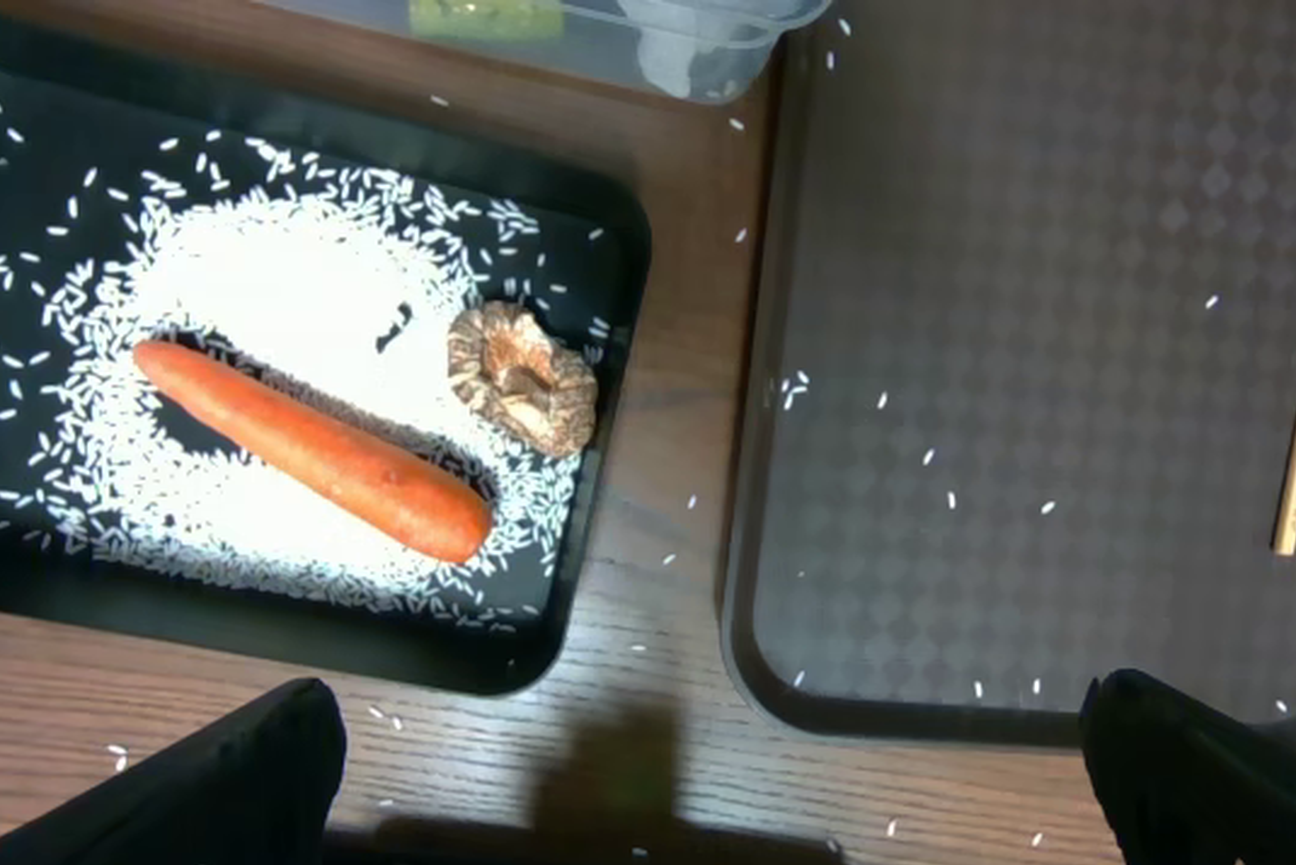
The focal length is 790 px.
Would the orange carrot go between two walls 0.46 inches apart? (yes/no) No.
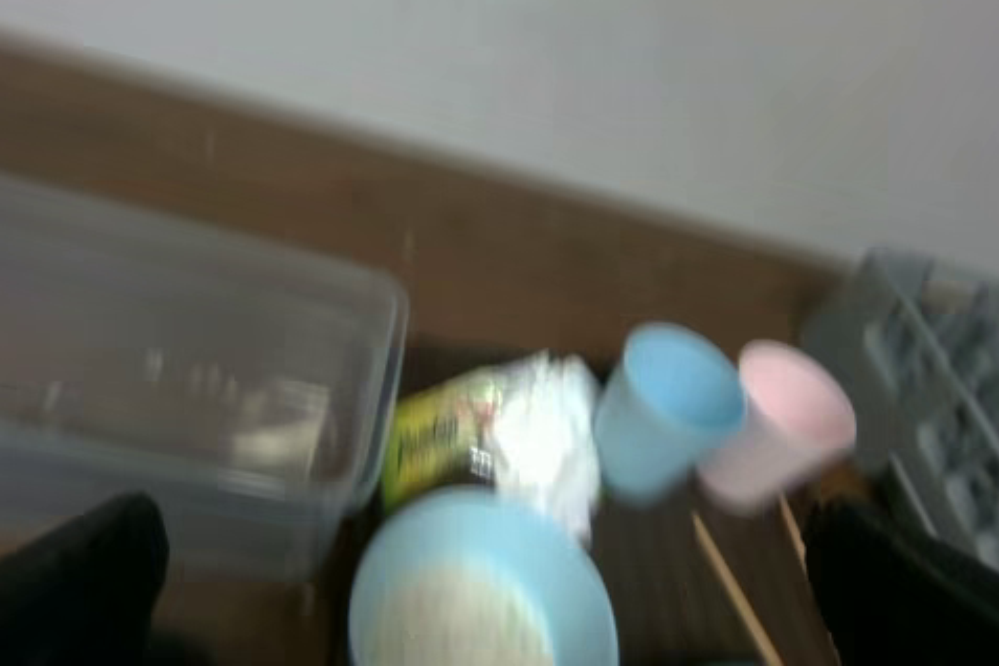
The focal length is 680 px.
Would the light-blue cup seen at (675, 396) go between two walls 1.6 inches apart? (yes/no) No.
